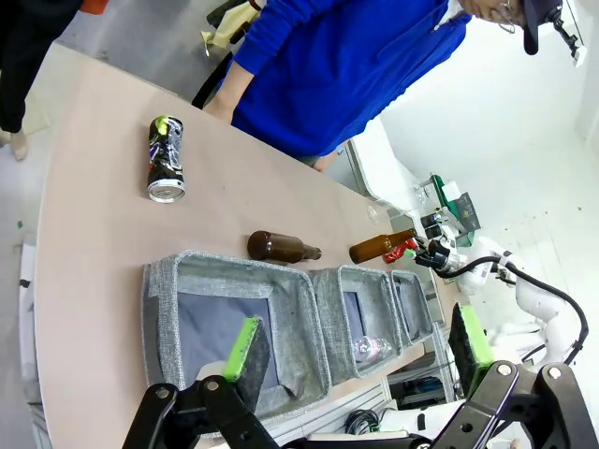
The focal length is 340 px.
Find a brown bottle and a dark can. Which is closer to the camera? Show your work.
Brown bottle: at (265, 245), depth ≈ 58.7 cm
Dark can: at (165, 177), depth ≈ 45.2 cm
Compare the depths: 45.2 < 58.7
Closer to the camera: dark can
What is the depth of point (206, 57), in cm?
222.6
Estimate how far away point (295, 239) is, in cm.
65.0
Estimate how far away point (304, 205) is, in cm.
83.6
